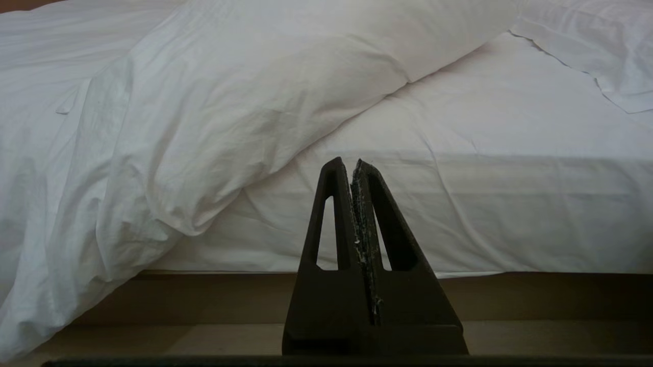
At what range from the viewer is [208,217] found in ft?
1.477

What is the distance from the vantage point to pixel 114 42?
29.81 inches

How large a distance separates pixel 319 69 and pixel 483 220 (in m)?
0.331

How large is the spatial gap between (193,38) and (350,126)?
0.245 metres

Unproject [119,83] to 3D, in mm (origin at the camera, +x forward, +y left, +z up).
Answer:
(425, 273, 130)

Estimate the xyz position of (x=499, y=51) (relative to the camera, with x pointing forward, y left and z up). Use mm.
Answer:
(752, -393, 304)

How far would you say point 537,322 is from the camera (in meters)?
0.790

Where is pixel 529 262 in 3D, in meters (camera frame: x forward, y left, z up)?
(0.552, -0.341, -0.135)

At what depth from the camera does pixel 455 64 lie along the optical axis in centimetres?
66.8

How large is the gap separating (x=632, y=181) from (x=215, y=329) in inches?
34.24

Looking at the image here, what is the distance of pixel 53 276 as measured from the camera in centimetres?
42.5

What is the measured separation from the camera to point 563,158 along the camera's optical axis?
45.2 centimetres

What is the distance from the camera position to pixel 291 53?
1.364 feet

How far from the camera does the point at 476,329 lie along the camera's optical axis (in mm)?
786

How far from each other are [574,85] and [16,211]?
91.4 cm

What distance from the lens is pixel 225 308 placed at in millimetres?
761

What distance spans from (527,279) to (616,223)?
0.778 feet

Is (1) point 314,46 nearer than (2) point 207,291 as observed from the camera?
Yes

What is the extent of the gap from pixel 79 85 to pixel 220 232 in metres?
0.332

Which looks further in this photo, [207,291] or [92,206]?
[207,291]
